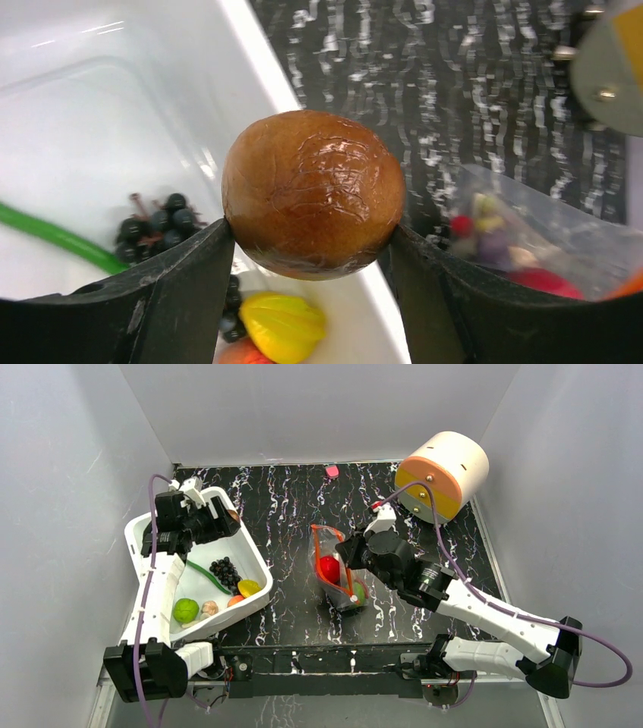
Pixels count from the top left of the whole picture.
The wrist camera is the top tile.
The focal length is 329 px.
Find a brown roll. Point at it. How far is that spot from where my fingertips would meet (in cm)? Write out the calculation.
Where the fingertips would meet: at (311, 226), depth ≈ 14.9 cm
Brown roll: at (312, 189), depth ≈ 11.2 cm
Forward = object depth − fingertip depth = 11.2 − 14.9 = -3.7 cm
Right of the fingertips ≈ 0.1 cm
Down from the fingertips ≈ -1.7 cm
Straight-line distance = √(forward² + right² + down²) = √((-3.7)² + 0.1² + (-1.7)²) = 4.1 cm
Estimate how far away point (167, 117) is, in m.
0.302
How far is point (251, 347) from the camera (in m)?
0.295
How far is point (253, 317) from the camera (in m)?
0.286
